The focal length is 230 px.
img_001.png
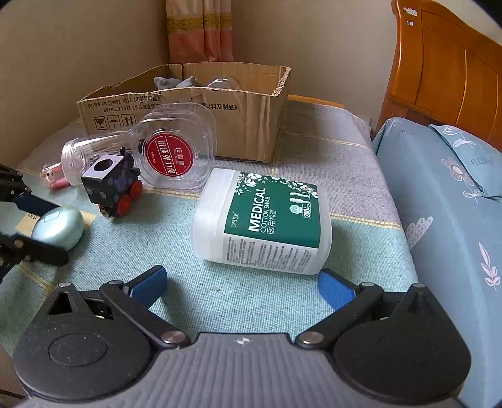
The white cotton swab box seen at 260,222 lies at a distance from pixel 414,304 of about 89 millimeters.
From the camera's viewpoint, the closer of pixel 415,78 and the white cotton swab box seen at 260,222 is the white cotton swab box seen at 260,222.
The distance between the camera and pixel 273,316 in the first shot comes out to 132 millimeters.
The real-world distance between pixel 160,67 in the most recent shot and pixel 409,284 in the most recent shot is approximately 496 millimeters.
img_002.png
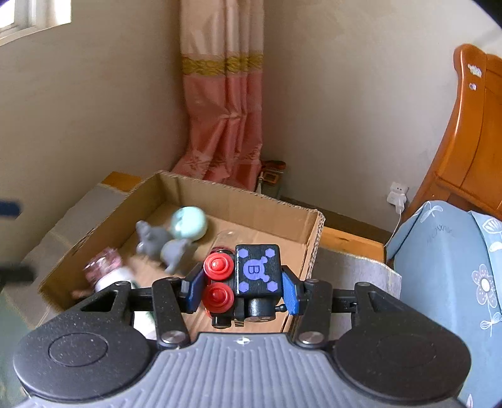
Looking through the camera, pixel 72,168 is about 399 millimeters away.
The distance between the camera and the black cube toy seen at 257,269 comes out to 120 millimeters.
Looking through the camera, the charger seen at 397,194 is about 851 millimeters away.
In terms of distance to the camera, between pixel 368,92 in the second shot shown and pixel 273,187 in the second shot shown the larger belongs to pixel 273,187 in the second shot shown.
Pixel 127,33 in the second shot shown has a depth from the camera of 370 millimeters.
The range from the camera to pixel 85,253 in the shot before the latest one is 157 millimeters.
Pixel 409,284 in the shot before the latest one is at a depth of 142 millimeters.
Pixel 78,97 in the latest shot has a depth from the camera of 348 millimeters.
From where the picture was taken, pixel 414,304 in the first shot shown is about 67 millimeters away.
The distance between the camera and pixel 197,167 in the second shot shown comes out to 691 millimeters.
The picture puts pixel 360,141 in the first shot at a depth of 303 millimeters.
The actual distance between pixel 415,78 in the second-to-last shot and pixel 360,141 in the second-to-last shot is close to 726 millimeters.
